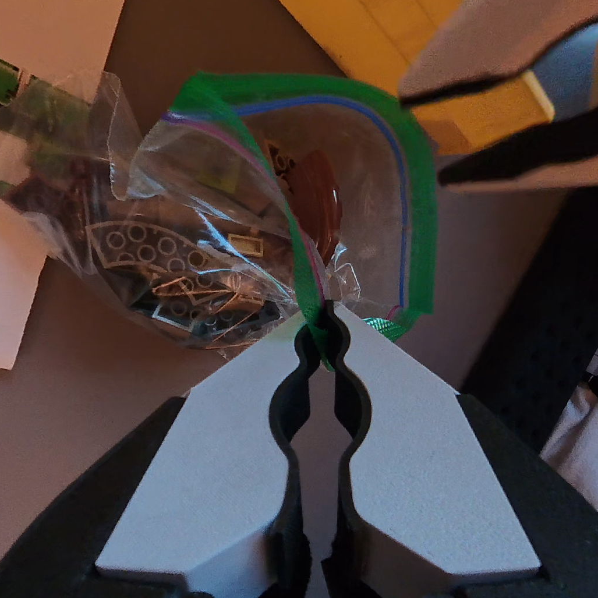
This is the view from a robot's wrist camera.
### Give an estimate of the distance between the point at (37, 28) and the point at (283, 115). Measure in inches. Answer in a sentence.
distance from the point at (37, 28) to the point at (283, 115) is roughly 3.7 in

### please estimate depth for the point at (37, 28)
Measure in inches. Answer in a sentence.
The point at (37, 28) is at a depth of 7.2 in.

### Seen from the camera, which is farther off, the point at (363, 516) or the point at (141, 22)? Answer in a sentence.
Comparing how far the point at (363, 516) and the point at (141, 22) are from the camera, the farther is the point at (141, 22).

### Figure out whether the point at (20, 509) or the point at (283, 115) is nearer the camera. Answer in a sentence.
Comparing the point at (283, 115) with the point at (20, 509), the nearer to the camera is the point at (283, 115).

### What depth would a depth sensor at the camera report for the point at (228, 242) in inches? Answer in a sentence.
The camera sees the point at (228, 242) at a depth of 6.7 in.

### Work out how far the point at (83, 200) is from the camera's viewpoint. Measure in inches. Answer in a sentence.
The point at (83, 200) lies at roughly 6.2 in from the camera.

